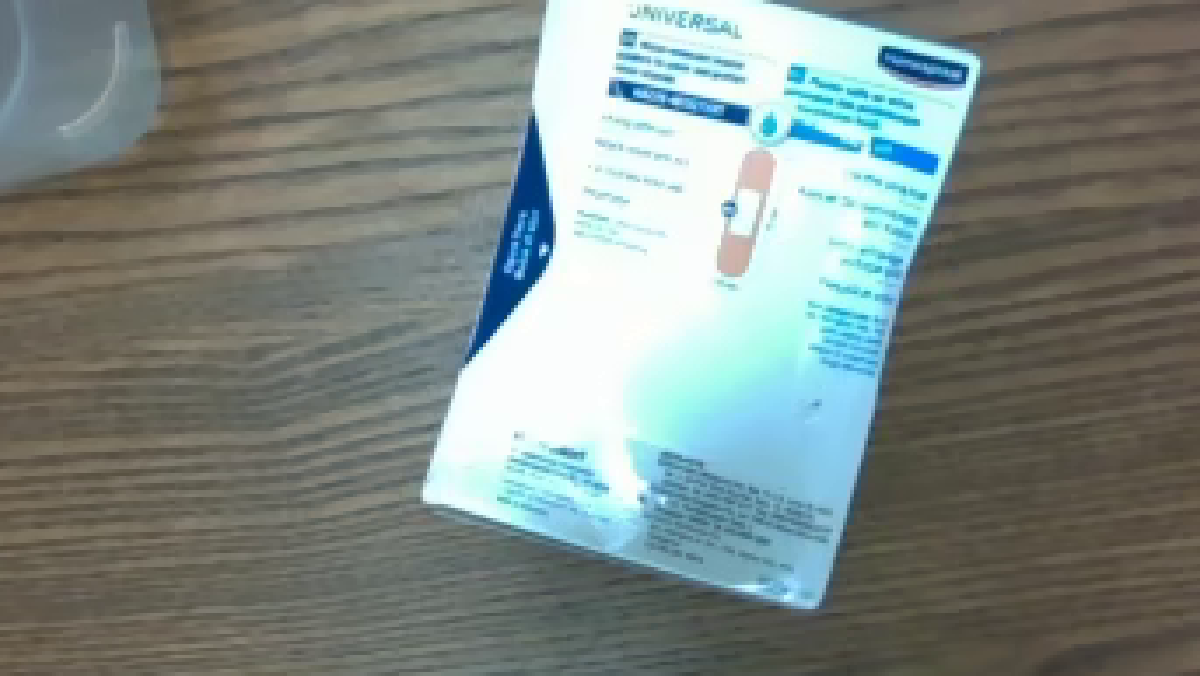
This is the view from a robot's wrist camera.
Find the true width of the white bandage box. 7.3 cm
From end to end, how long is the white bandage box? 10.6 cm
